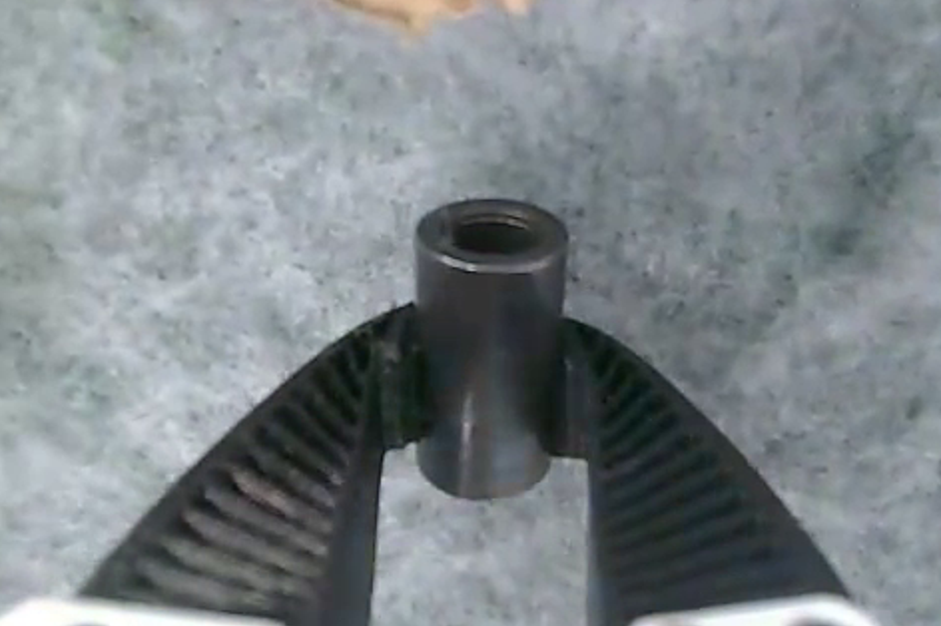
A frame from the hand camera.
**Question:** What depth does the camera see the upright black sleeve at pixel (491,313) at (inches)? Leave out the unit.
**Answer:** 4.1

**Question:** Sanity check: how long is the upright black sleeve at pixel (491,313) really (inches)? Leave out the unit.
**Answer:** 1.5

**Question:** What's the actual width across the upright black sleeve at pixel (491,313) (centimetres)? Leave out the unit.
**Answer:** 1.8

